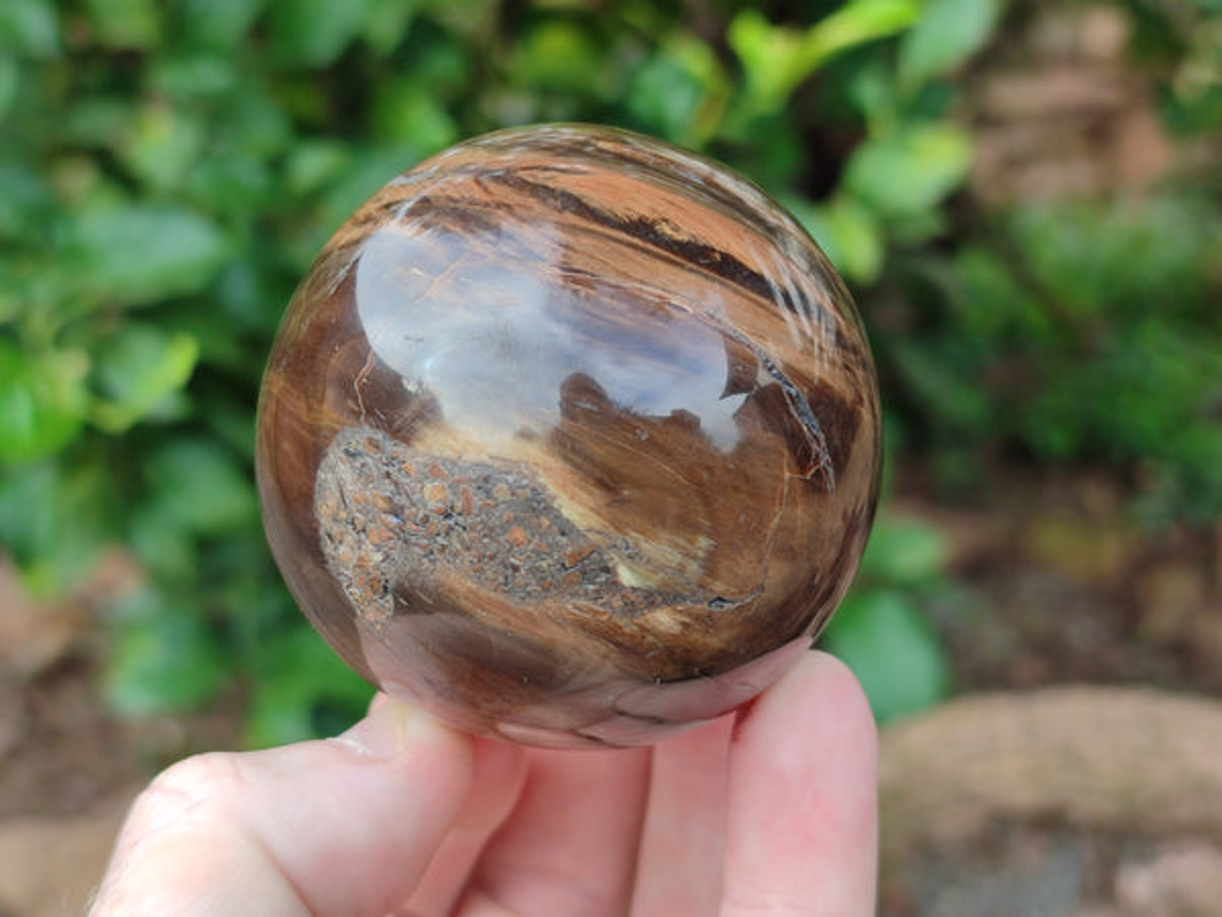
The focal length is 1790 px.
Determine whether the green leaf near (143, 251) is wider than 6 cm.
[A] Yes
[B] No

B

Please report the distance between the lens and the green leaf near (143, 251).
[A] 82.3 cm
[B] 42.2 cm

B

